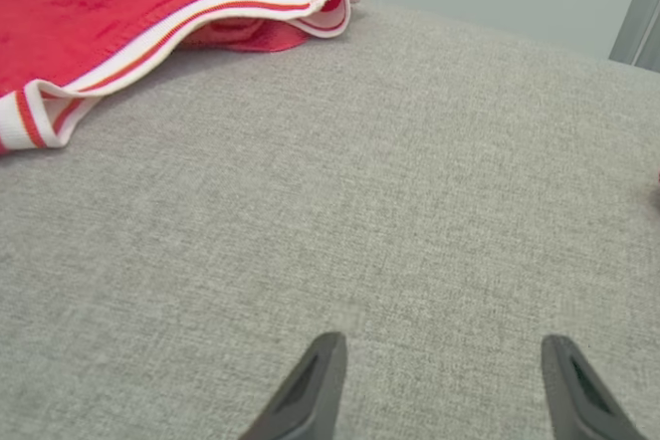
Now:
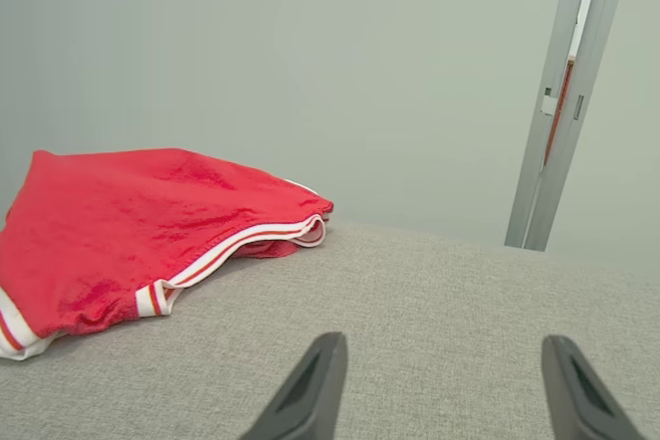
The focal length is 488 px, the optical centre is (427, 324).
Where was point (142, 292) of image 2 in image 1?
[10, 105]
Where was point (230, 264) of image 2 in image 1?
[185, 58]
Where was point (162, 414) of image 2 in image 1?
[2, 359]
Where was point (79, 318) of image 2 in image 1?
out of view
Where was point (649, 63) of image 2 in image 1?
out of view
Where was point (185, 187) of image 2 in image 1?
out of view
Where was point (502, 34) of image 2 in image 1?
out of view
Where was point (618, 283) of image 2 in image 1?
out of view
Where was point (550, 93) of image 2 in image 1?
out of view
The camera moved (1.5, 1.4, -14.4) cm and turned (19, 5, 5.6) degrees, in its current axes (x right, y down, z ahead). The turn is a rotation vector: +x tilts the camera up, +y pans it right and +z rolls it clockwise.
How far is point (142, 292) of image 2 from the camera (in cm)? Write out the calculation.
Match in image 1: (10, 105)
Lens distortion: too large to triangulate
Estimated depth ≈ 30.7 cm
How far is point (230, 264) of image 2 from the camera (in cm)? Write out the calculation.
Match in image 1: (185, 58)
Lens distortion: small
Corrected for the turn = (185, 58) rotated by (-19, -5, -5.6) degrees = (143, 258)
Disparity in x = 143 − 230 = -87 px
Pixels from centre = 143 − 427 = -284 px
Depth = (focal length × move right − pixels from centre × move ahead) ÷ disparity = (488 × 1.5 − (-284) × (-14.4)) ÷ (-87) = (732 − 4089.6) ÷ (-87) = -3357.6 ÷ (-87) = 38.6 cm
